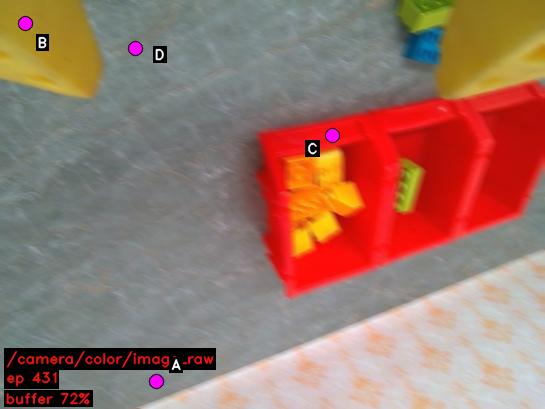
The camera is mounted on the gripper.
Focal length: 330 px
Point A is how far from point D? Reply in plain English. About 0.453 m.
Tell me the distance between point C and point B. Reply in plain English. About 0.287 m, straight-line.
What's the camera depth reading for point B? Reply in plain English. Roughly 0.067 m.
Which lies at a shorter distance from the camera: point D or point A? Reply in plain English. It looks like point D is nearer.
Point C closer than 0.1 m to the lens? No.
